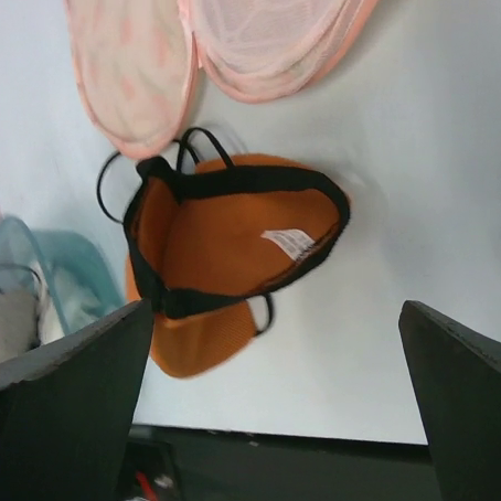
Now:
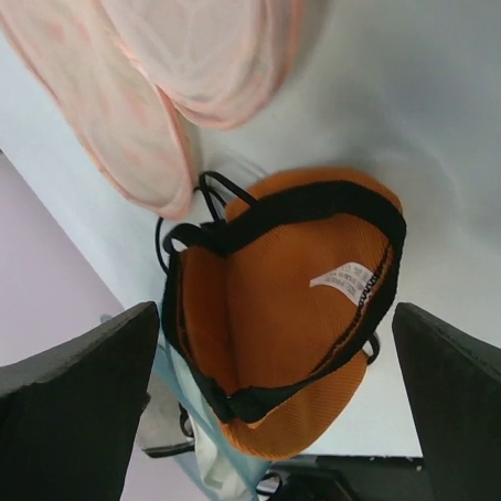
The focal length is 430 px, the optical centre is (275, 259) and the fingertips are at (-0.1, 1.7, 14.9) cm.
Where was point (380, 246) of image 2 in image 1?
[328, 223]
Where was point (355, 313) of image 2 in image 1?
[290, 264]
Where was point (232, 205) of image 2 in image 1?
[206, 163]
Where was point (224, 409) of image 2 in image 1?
[157, 299]
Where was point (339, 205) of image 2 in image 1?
[314, 184]
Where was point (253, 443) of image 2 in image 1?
[159, 343]
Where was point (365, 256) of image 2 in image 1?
[313, 228]
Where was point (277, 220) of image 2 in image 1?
[243, 188]
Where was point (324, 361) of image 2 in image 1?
[254, 291]
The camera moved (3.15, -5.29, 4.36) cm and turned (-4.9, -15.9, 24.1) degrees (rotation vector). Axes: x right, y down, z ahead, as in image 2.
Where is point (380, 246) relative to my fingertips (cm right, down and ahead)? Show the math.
Same point in image 1: (328, 223)
Lens distortion: small
Without the rotation = (328, 223) rotated by (4.9, 15.9, -24.1) degrees = (425, 136)
Parallax in y = 136 - 246 = -110 px
Pixels from centre = 136 - 259 = -123 px
Depth = (focal length * move down - pixels from centre * move ahead) / parallax = (430 * (-5.29) - (-123) * 4.36) / (-110) = (-2274.7 - (-536.28)) / (-110) = -1738.42 / (-110) = 15.8 cm
Right of the camera = (x - centre x) * depth / focal length = (380 - 275) * 15.8 / 430 = 3.9 cm
Down from the camera = (y - centre y) * depth / focal length = (246 - 259) * 15.8 / 430 = -0.5 cm
From the fingertips = (right, down, depth) - fingertips = (3.9, -0.5, 15.8) - (-0.1, 1.7, 14.9) = (4.0, -2.2, 0.9) cm
Between the fingers? no
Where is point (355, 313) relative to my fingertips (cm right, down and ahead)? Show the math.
Same point in image 1: (290, 264)
Lens distortion: small
Without the rotation = (290, 264) rotated by (4.9, 15.9, -24.1) degrees = (403, 195)
Parallax in y = 195 - 313 = -118 px
Pixels from centre = 195 - 259 = -64 px
Depth = (focal length * move down - pixels from centre * move ahead) / parallax = (430 * (-5.29) - (-64) * 4.36) / (-118) = (-2274.7 - (-279.04)) / (-118) = -1995.66 / (-118) = 16.9 cm
Right of the camera = (x - centre x) * depth / focal length = (355 - 275) * 16.9 / 430 = 3.1 cm
Down from the camera = (y - centre y) * depth / focal length = (313 - 259) * 16.9 / 430 = 2.1 cm
From the fingertips = (right, down, depth) - fingertips = (3.1, 2.1, 16.9) - (-0.1, 1.7, 14.9) = (3.2, 0.4, 2.0) cm
Between the fingers? no
